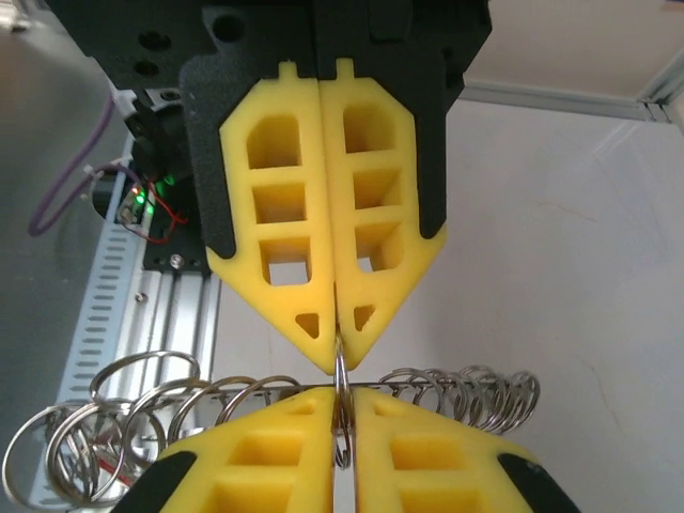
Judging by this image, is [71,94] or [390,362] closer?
[390,362]

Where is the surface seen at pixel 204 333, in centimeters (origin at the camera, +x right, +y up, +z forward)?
(-13.3, -7.6, 41.4)

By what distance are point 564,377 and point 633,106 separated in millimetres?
549

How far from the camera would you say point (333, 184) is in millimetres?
85

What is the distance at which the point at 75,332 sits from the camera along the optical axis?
393mm

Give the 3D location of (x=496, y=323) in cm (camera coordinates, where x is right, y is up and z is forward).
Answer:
(17.6, -7.5, 47.0)

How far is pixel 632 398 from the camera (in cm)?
45.4

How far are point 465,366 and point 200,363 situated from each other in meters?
0.269

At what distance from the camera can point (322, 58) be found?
0.263 ft

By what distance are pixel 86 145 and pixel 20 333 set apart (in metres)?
0.225

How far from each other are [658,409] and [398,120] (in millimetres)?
535

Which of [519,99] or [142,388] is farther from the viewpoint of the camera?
[519,99]

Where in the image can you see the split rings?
[460, 390]

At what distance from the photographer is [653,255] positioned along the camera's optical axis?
552 mm

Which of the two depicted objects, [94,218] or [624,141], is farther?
[624,141]

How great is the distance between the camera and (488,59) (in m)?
0.693

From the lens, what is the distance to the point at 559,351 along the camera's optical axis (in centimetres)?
46.7

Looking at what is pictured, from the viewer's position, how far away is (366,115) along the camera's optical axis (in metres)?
0.086
